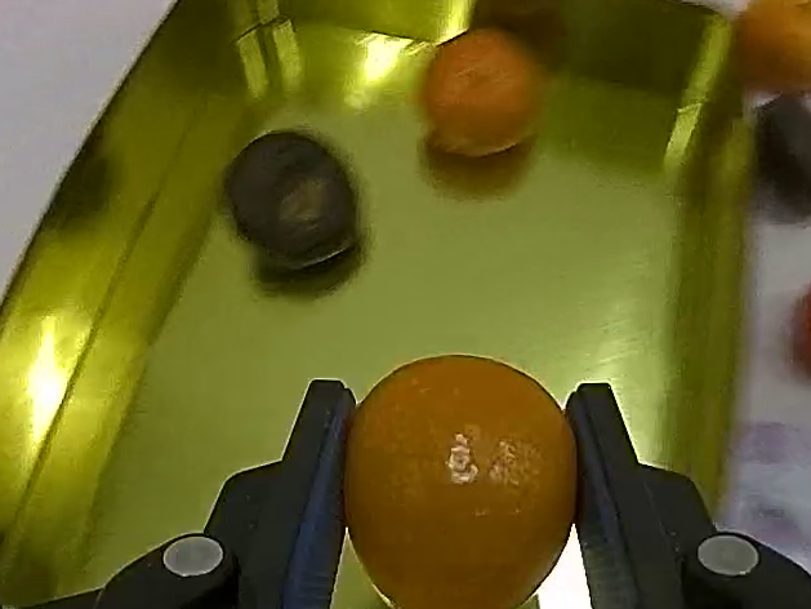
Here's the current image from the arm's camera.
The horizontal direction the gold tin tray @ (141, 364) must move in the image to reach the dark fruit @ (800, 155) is right.
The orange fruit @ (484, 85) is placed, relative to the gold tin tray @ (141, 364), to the right in this shot.
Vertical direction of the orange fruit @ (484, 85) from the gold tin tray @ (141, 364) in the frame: up
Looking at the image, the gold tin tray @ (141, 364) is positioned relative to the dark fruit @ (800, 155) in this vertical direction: down.
